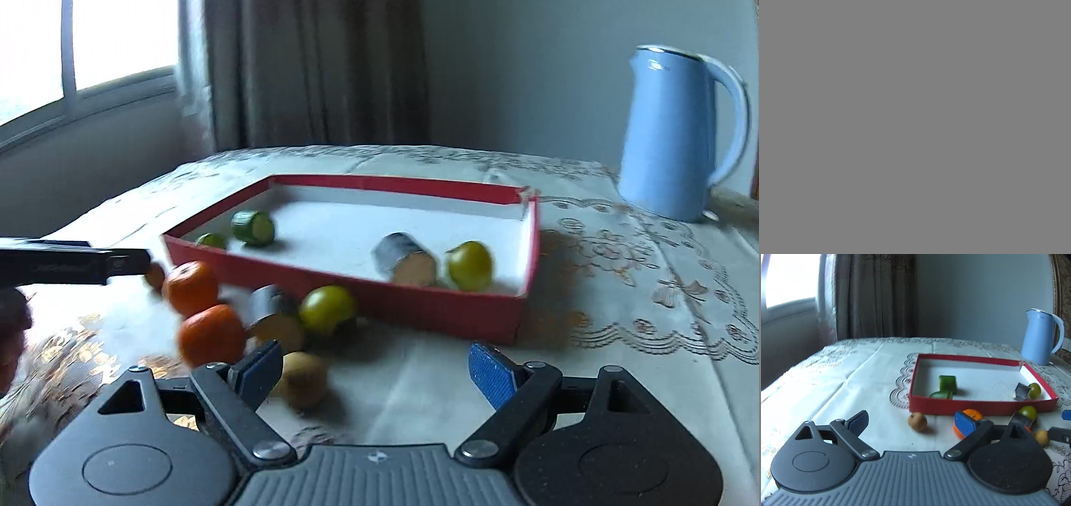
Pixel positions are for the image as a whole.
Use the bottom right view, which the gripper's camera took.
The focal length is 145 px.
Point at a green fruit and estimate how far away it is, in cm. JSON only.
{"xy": [1034, 388], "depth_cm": 22.7}
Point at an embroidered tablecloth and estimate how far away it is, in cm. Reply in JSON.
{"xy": [838, 380], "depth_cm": 31.7}
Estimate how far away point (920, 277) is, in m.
1.132
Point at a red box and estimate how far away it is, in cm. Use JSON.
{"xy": [980, 406], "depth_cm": 19.7}
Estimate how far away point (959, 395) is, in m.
0.263
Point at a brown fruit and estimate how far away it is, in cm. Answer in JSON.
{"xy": [917, 422], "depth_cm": 18.2}
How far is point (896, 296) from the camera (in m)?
1.098
